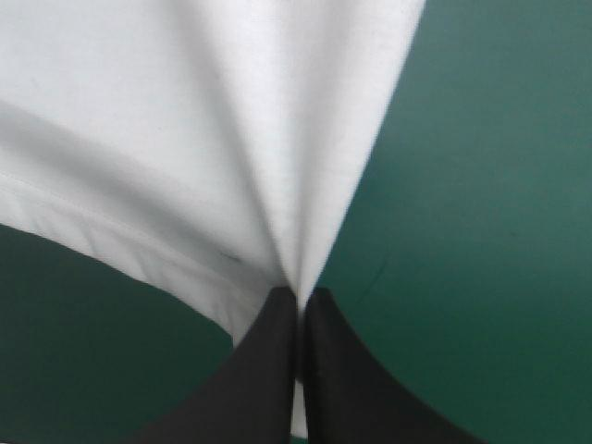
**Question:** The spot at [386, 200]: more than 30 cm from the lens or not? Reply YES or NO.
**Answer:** NO

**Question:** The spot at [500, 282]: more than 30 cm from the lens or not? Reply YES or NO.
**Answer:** NO

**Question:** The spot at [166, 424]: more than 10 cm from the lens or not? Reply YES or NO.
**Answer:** NO

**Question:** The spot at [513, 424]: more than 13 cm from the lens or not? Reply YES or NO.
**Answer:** YES

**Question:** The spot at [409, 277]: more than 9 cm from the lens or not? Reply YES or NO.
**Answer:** YES

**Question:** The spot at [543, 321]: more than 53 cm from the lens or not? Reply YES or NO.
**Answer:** NO

